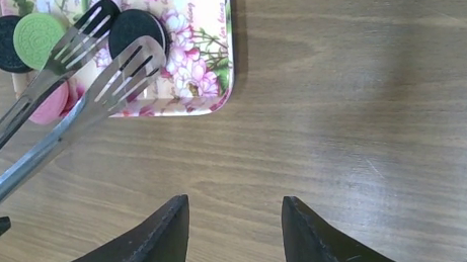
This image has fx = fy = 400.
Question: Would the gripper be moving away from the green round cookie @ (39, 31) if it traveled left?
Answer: no

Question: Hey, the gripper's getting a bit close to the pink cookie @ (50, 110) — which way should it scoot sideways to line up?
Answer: left

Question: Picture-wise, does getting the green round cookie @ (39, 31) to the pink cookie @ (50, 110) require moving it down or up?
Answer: down

